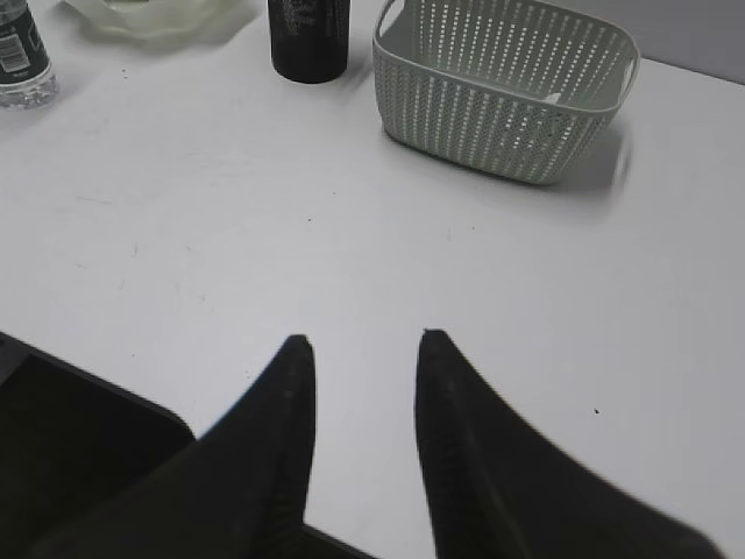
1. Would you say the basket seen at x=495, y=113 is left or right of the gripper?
The side of the gripper that the basket seen at x=495, y=113 is on is the right.
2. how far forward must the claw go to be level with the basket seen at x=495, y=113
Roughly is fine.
The along-axis distance from the fingertips to the basket seen at x=495, y=113 works out to 0.33 m.
